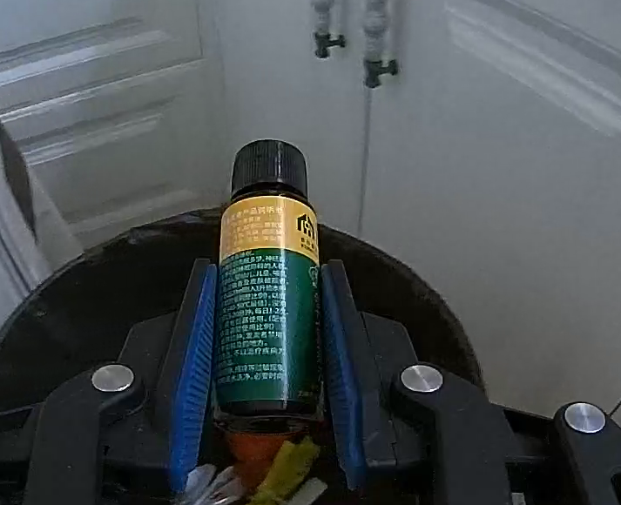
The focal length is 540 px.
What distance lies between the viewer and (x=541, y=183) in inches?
13.29

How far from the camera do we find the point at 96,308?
33.2 cm

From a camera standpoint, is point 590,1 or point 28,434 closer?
point 28,434

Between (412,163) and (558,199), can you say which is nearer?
(558,199)

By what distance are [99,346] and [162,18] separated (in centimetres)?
57.2

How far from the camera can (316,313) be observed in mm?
117

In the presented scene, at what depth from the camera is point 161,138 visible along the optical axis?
0.87 metres

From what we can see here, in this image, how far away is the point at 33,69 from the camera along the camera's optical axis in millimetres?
676

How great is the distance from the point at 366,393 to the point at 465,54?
1.080 feet

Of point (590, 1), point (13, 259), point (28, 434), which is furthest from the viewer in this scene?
point (13, 259)

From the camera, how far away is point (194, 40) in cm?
77.4

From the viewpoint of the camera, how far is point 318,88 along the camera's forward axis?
1.859 ft

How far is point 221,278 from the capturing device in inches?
4.71

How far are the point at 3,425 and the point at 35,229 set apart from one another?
1.526ft

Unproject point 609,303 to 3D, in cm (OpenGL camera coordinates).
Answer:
(19.7, -4.2, -31.8)

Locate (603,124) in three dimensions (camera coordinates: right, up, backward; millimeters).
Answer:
(172, 66, -273)

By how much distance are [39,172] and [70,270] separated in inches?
22.66
